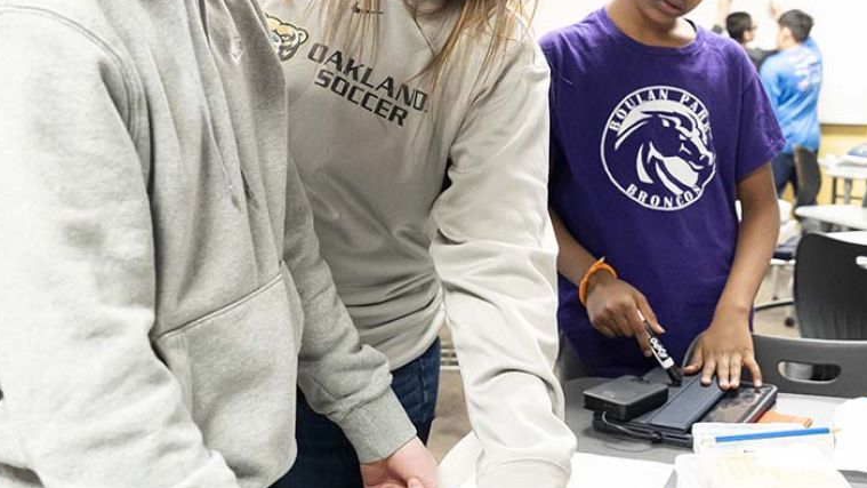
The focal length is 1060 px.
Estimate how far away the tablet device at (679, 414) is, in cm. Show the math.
Edge pixels: (583, 392), (767, 412)
Real span ≈ 23.4 cm
Span in pixels = √((767 - 583)² + (412 - 392)²) = 185 px
Depth = focal length · real span / span in pixels = 1060 · 23.4 / 185 = 134.1 cm
